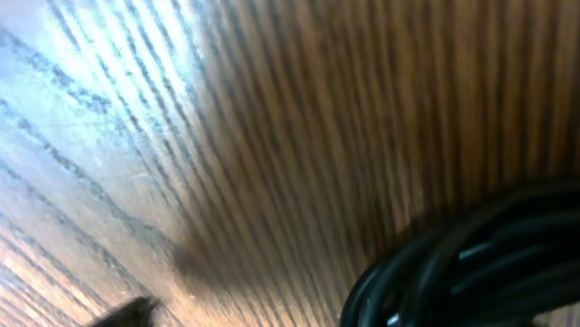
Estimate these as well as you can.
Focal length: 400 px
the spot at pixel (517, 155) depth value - 6.9 centimetres
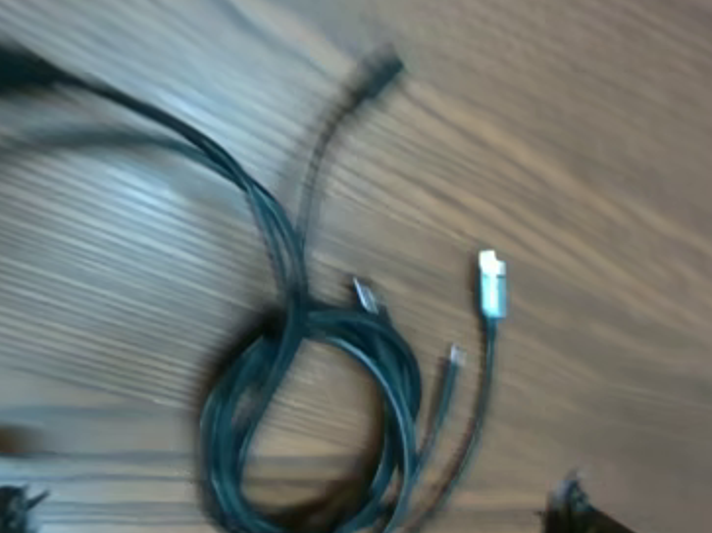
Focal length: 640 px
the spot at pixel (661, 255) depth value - 36.6 centimetres
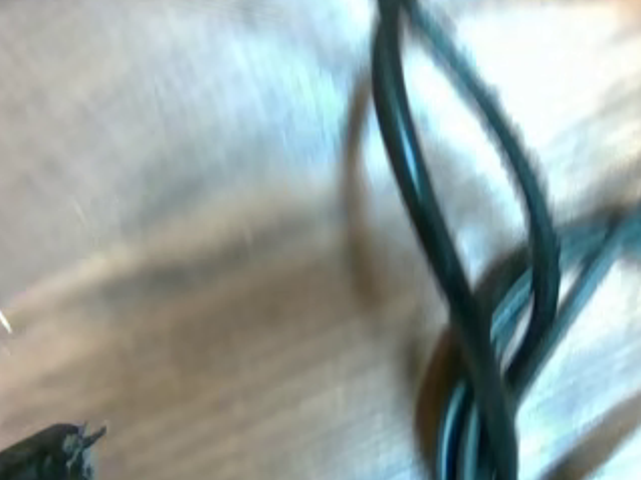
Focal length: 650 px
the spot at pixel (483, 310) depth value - 14.6 centimetres
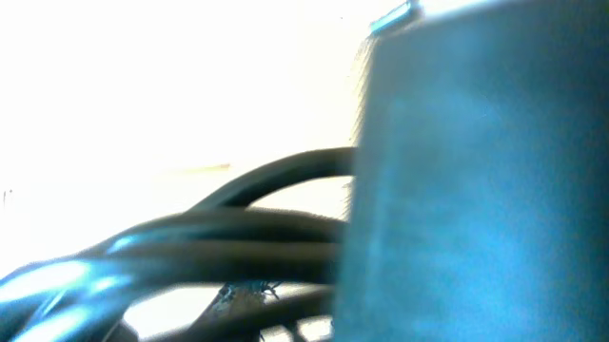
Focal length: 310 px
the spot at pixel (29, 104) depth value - 60.7 centimetres
